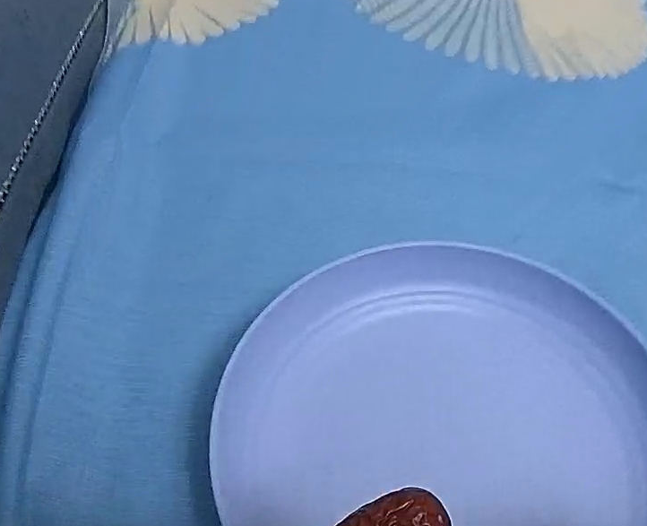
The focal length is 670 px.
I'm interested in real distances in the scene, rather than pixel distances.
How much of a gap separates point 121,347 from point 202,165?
0.124 m

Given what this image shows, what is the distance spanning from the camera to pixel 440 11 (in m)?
0.484

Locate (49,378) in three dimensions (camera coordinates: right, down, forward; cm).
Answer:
(-11.8, 4.5, 26.5)

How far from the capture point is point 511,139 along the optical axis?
1.305 feet

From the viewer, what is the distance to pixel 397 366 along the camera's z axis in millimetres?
281

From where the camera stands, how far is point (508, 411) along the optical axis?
0.270 meters

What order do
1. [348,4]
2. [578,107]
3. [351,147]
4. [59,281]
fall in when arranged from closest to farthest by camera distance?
[59,281] < [351,147] < [578,107] < [348,4]

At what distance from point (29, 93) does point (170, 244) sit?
11.7 cm

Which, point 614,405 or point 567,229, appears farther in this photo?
point 567,229

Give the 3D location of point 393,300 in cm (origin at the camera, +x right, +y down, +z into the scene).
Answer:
(3.1, 1.7, 29.7)

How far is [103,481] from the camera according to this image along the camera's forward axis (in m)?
0.242

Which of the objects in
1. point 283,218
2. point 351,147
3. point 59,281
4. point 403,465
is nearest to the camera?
point 403,465

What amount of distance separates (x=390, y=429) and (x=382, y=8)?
343 millimetres

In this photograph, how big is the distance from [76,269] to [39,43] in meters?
0.135

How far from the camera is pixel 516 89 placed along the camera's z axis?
432 millimetres

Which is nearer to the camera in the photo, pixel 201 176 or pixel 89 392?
pixel 89 392

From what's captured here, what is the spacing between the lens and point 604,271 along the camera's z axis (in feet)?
1.099

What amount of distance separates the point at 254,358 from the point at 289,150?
15.4 centimetres

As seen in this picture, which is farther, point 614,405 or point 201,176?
point 201,176

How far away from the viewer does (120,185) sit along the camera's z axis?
1.131ft

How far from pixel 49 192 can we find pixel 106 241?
0.054 m

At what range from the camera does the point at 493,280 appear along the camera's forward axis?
0.301 metres

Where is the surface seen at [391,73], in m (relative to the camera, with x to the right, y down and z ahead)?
(0.042, -0.127, 0.433)
